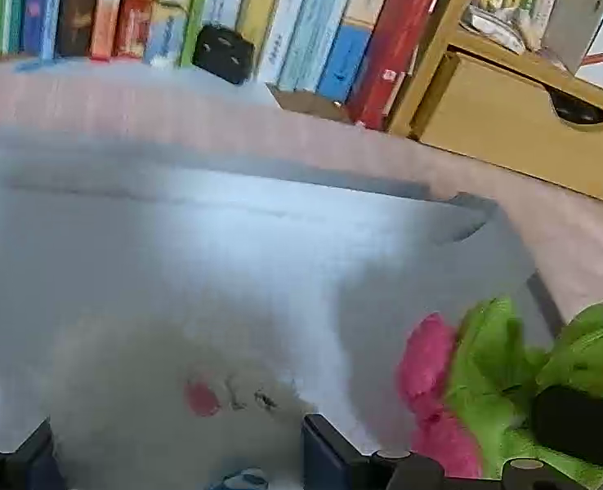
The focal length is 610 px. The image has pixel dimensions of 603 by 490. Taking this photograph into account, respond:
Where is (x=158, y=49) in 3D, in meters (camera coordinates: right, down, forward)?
(-0.091, -0.130, 0.381)

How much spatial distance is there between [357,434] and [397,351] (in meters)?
0.05

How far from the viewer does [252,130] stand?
1.172ft

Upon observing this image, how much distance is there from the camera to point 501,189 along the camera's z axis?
0.41 meters

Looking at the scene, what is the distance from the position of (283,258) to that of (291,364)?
57 millimetres

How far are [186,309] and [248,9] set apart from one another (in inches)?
9.09

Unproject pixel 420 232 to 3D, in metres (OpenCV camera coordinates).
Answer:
(0.065, -0.007, 0.327)

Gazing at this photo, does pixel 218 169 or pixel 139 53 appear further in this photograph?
pixel 139 53

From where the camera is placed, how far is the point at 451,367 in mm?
196

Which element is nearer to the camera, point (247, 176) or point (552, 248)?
point (247, 176)

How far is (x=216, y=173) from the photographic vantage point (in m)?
0.28

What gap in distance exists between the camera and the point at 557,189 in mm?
447

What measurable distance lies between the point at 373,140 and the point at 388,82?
1.61 inches

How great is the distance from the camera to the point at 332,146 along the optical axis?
1.228 feet

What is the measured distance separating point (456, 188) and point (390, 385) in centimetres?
18.0

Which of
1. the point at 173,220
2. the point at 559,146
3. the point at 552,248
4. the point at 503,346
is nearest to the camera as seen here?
the point at 503,346

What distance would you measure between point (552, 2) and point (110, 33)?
329mm

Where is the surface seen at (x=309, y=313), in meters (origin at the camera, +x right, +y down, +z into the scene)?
(0.004, 0.029, 0.265)

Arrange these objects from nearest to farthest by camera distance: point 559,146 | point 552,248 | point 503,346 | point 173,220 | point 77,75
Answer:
1. point 503,346
2. point 173,220
3. point 77,75
4. point 552,248
5. point 559,146

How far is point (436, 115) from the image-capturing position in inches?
15.49

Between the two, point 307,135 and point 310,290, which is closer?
point 310,290

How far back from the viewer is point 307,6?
381mm

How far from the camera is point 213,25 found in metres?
0.39
